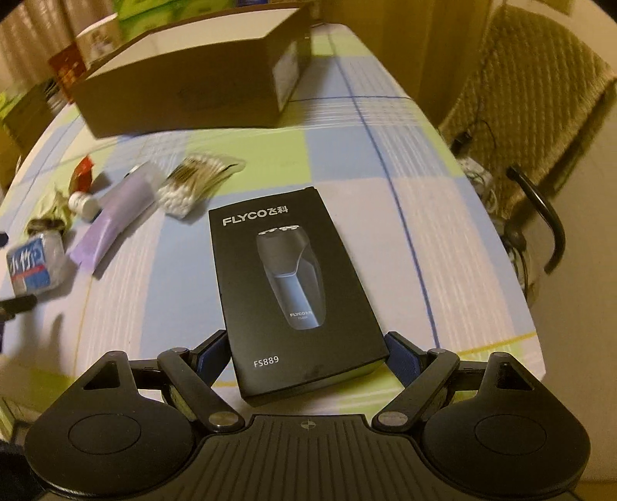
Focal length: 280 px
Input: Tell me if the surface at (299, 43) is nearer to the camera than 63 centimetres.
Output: yes
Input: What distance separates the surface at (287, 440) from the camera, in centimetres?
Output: around 5 centimetres
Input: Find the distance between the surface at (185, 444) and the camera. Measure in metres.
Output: around 0.05 metres
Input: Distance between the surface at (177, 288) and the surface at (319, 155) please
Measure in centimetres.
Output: around 19 centimetres
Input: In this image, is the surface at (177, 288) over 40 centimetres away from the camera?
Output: no
